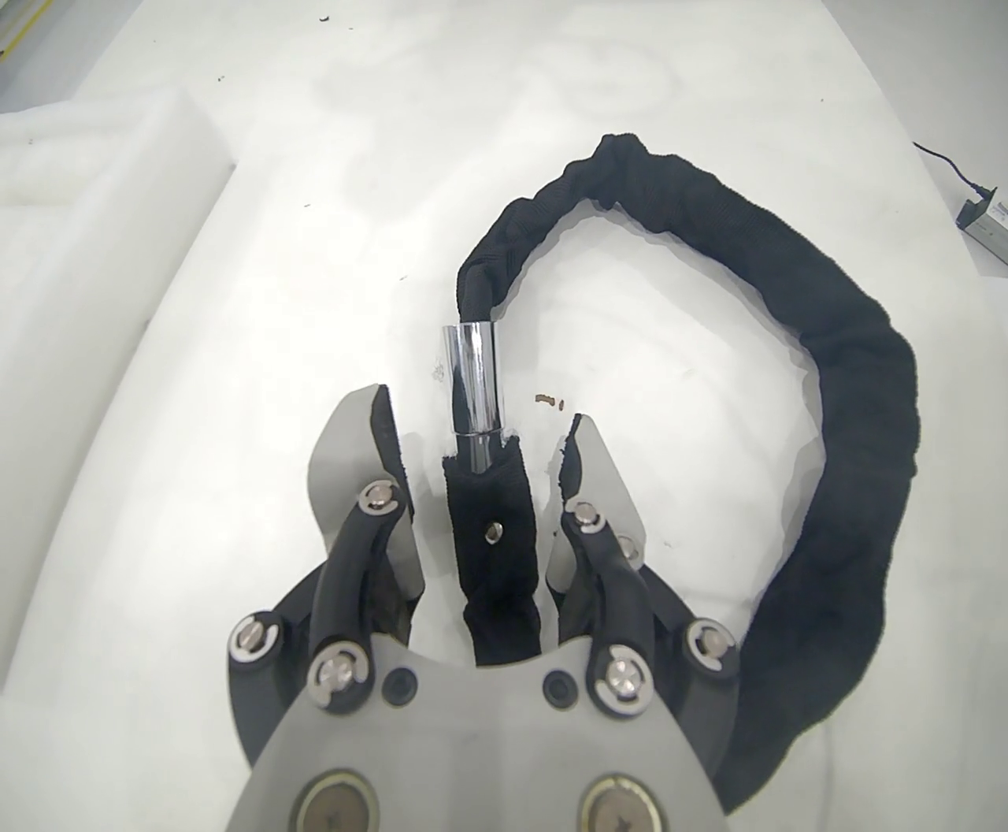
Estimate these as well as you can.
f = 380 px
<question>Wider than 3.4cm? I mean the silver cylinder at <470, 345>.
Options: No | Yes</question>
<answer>No</answer>
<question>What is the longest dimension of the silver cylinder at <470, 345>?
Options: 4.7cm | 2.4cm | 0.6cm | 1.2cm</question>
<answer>4.7cm</answer>
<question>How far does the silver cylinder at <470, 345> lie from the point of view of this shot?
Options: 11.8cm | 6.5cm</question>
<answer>11.8cm</answer>
